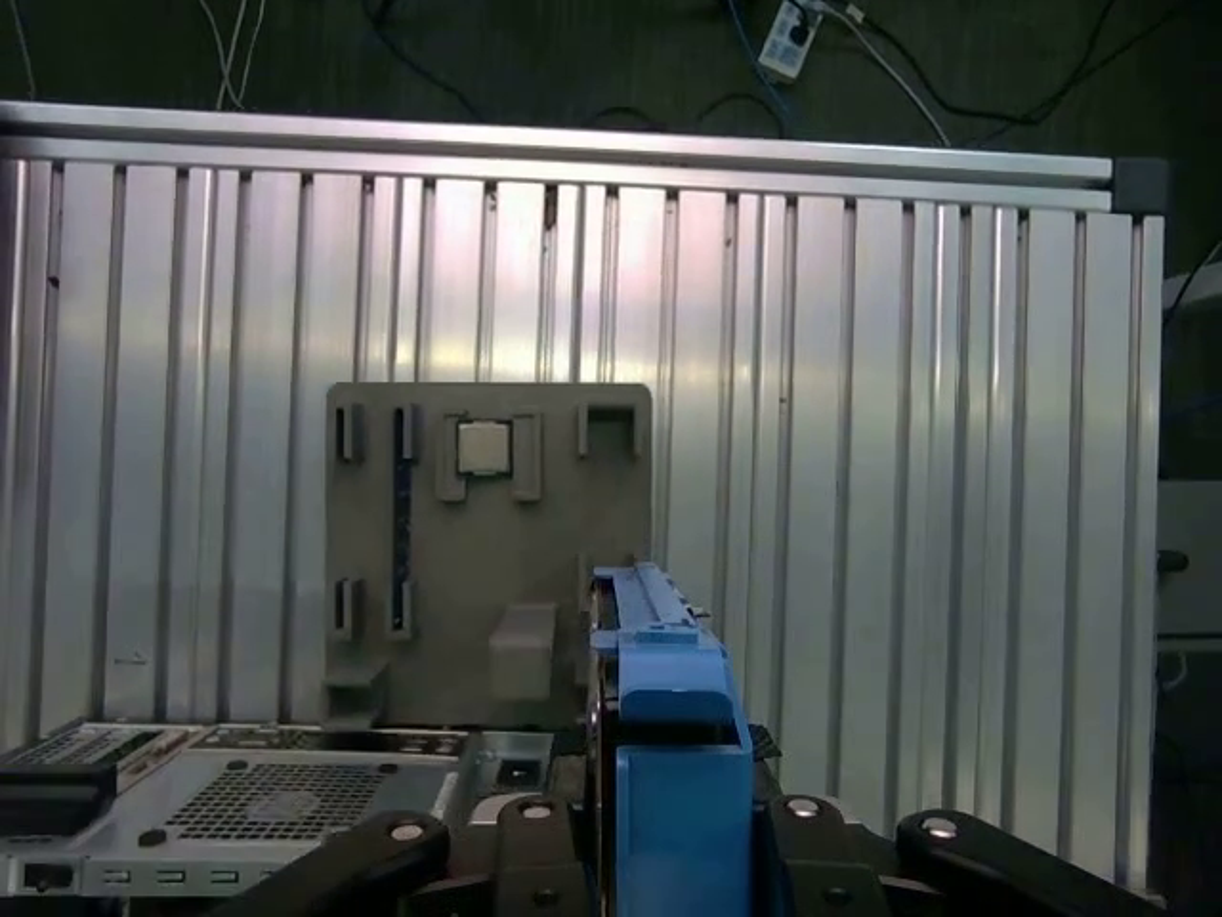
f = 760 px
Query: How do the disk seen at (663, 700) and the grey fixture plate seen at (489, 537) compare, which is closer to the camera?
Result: disk
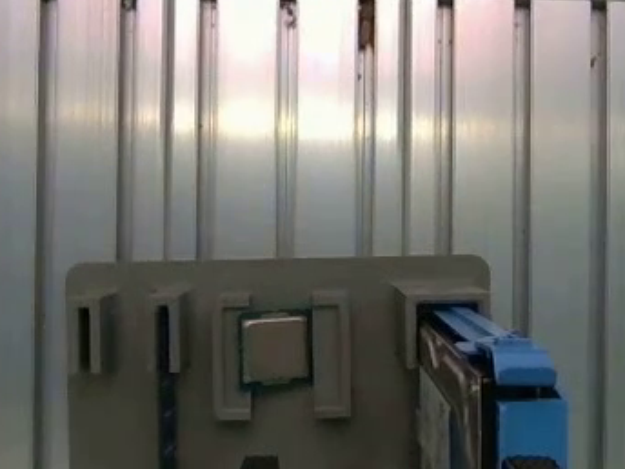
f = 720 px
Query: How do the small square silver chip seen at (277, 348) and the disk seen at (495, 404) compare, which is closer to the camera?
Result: disk
